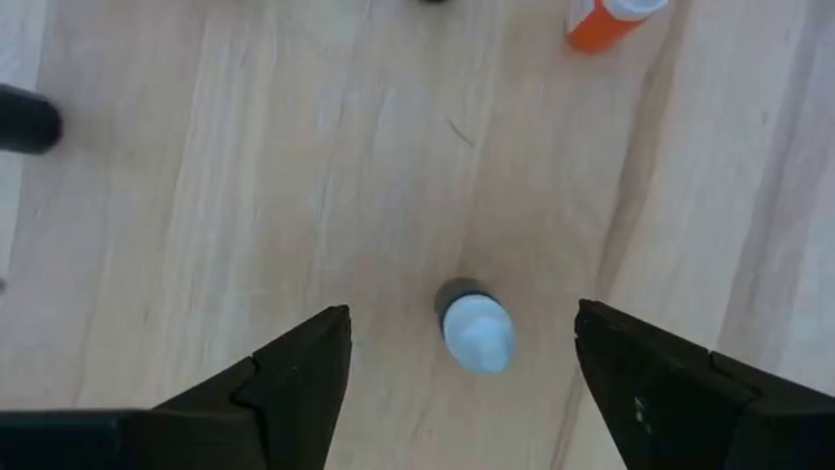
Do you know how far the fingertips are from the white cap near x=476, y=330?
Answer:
0.8 cm.
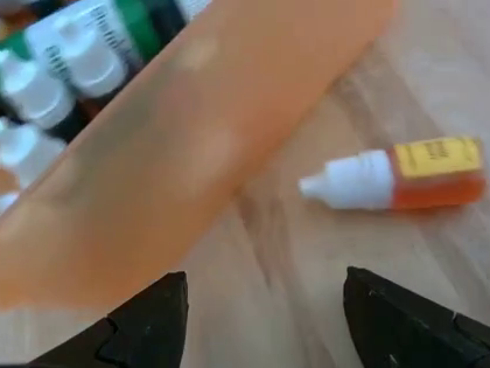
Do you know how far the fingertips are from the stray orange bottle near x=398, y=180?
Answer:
4.6 cm.
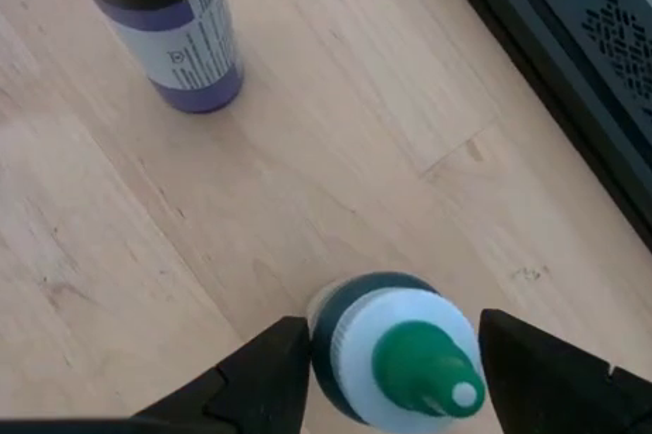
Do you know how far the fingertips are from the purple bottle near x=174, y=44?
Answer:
9.7 cm.
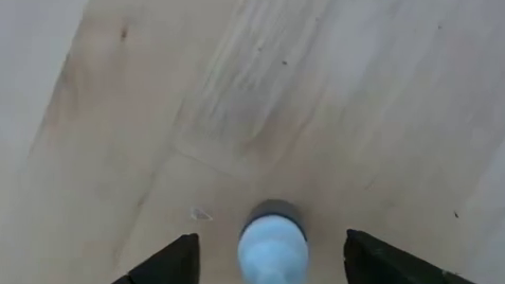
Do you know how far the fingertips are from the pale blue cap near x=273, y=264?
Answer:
2.3 cm.
